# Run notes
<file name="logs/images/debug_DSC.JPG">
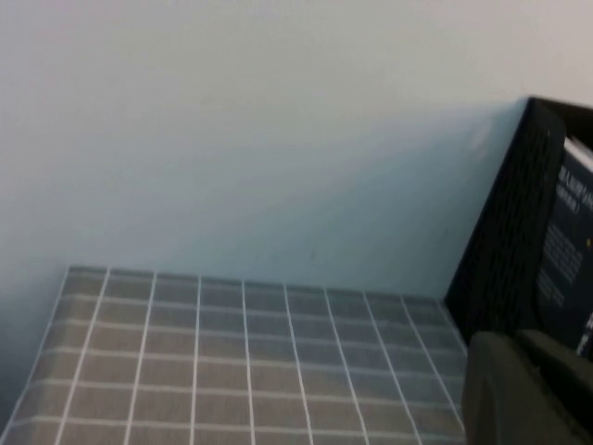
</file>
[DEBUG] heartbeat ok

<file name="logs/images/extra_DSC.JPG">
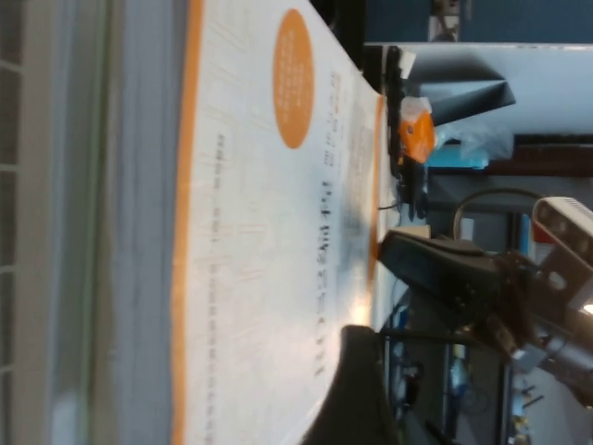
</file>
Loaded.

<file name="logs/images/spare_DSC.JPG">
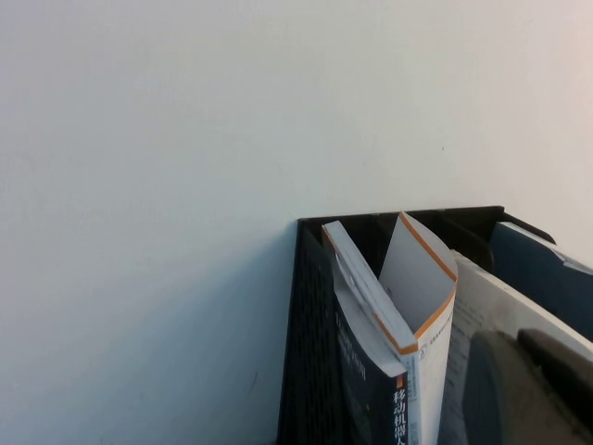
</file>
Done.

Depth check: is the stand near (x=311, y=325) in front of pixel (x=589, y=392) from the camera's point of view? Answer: no
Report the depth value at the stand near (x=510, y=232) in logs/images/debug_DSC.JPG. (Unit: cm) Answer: 59.0
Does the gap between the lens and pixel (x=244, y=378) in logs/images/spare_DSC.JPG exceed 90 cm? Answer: no
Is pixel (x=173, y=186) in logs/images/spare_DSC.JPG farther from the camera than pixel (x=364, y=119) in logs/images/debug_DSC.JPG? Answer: no
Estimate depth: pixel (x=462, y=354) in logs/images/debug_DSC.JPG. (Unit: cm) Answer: 62.4
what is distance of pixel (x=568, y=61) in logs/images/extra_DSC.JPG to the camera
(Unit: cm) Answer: 150.0
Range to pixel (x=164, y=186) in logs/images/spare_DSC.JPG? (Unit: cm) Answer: 48.7
